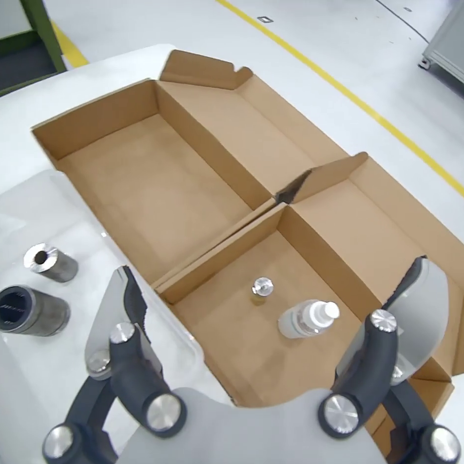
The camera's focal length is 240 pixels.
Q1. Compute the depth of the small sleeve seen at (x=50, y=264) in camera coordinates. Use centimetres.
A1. 28.0cm

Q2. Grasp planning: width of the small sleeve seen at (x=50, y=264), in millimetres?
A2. 38mm

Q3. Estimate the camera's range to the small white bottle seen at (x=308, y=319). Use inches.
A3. 9.5in

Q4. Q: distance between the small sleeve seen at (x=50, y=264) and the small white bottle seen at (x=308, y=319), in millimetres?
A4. 312mm

